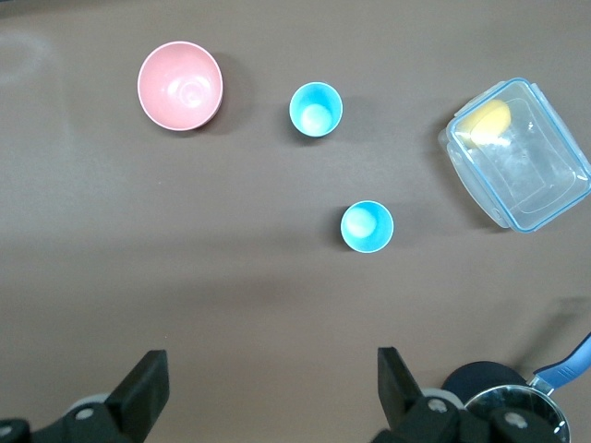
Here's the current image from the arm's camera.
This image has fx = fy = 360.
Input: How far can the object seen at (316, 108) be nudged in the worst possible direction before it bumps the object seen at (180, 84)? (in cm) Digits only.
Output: 11.2
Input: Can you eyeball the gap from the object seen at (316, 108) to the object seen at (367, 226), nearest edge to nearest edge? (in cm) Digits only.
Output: 12.4
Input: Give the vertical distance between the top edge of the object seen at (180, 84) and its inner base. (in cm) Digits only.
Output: 4.3
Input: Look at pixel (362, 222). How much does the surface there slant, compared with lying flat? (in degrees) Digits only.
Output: 6
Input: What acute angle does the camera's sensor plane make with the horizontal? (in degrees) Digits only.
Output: 6
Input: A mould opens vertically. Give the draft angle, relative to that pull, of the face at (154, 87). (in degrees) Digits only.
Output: 40
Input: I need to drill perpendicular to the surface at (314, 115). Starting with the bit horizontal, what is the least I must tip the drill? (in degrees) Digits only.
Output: 89
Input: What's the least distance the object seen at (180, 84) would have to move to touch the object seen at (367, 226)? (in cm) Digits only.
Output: 26.9
